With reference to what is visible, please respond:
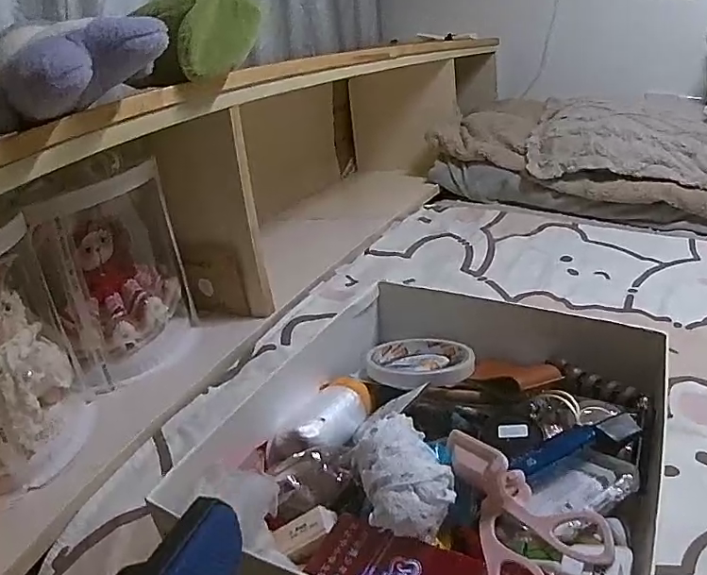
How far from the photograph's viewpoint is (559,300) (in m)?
0.724

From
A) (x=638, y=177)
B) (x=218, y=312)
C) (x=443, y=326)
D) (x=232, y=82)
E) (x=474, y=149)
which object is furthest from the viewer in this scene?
(x=474, y=149)

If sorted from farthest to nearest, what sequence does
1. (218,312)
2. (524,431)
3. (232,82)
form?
(218,312) > (232,82) > (524,431)

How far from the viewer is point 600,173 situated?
968mm

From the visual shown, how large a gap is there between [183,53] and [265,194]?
567mm

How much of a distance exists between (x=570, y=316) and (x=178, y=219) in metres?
0.447

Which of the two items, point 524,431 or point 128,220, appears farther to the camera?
point 128,220

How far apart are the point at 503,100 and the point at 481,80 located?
122mm

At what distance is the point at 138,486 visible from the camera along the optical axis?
1.512 ft

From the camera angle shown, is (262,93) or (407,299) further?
(262,93)

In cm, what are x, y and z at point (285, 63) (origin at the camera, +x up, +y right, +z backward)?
(26.3, -8.9, -65.2)

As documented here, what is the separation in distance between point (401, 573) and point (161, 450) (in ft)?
1.005

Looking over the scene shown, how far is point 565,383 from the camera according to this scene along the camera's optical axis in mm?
414

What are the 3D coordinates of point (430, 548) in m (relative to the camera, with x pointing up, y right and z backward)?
(-0.134, 0.036, -0.275)

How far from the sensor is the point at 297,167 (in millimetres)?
1147

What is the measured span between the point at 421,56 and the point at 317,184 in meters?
0.357

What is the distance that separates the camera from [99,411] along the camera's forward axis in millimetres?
549

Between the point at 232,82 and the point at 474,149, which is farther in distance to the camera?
the point at 474,149

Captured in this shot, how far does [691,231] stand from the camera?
0.921 meters

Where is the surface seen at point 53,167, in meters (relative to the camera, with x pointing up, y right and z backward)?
(0.095, -0.239, -0.405)

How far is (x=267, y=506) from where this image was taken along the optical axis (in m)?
0.296

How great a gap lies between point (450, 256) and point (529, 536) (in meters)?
0.590

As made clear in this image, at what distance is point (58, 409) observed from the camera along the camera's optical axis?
1.662ft
